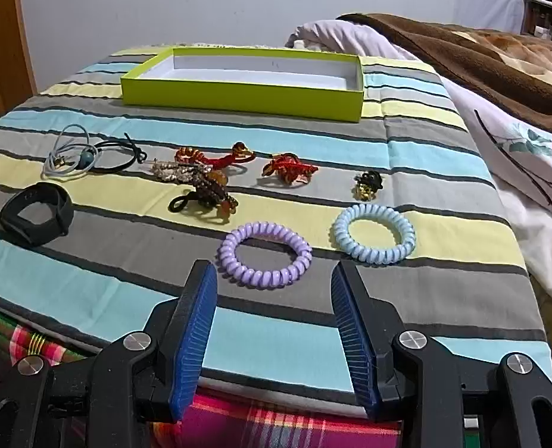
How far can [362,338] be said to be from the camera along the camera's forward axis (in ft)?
0.274

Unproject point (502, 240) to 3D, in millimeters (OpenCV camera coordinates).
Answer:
(160, 16, 226)

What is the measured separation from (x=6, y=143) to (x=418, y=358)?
1.443 ft

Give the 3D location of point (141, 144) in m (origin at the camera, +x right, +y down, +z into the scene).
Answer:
(-0.128, -0.073, 0.325)

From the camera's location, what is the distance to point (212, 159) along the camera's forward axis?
0.961 feet

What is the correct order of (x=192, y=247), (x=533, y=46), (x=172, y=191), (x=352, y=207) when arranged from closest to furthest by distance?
1. (x=192, y=247)
2. (x=352, y=207)
3. (x=172, y=191)
4. (x=533, y=46)

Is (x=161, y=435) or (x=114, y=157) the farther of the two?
(x=114, y=157)

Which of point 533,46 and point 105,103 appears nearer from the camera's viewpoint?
point 105,103

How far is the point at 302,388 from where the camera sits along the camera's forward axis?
0.151m

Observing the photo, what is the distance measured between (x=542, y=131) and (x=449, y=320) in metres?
0.468

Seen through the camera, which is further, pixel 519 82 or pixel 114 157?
pixel 519 82

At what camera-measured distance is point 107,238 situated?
22.6 cm

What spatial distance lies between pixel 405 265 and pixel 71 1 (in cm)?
149.3

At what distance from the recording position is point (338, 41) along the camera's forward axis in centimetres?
74.2

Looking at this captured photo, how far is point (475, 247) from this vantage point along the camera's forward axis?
0.728ft

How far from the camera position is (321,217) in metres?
0.251

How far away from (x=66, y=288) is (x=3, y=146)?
25.9 cm

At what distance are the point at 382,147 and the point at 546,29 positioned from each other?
8.066 feet

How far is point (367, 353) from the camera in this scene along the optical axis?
7.9 cm

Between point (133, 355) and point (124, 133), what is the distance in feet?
1.042

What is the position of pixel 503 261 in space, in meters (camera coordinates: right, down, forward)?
(0.151, 0.029, 0.211)

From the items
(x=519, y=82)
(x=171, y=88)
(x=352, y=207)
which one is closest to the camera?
(x=352, y=207)

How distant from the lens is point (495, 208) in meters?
0.253
